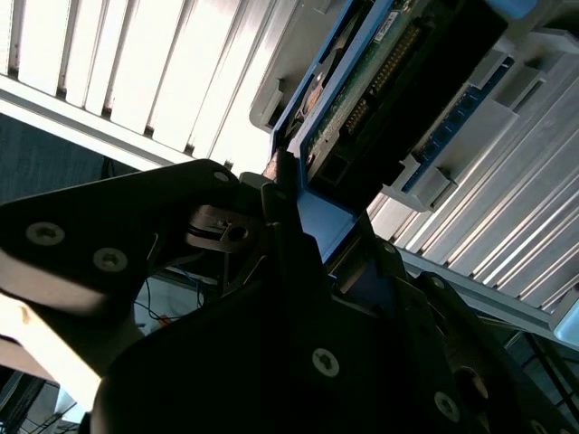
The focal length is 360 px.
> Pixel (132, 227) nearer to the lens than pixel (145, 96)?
Yes.
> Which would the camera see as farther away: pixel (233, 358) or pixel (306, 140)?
Pixel (306, 140).
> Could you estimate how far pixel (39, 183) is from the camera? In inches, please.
48.7in.
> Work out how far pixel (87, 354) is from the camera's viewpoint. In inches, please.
2.5in.
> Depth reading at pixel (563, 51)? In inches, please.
11.3in.
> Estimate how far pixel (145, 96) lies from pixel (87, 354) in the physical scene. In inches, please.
11.7in.
